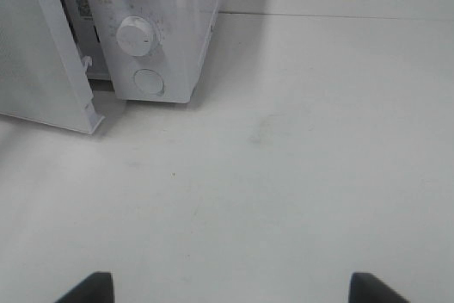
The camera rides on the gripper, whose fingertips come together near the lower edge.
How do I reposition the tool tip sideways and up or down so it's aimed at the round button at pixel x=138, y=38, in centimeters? 8.8 to the left / 5.9 up
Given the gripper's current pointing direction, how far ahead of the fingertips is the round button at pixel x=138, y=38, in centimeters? 36.7
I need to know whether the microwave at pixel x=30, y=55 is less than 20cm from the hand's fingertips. no
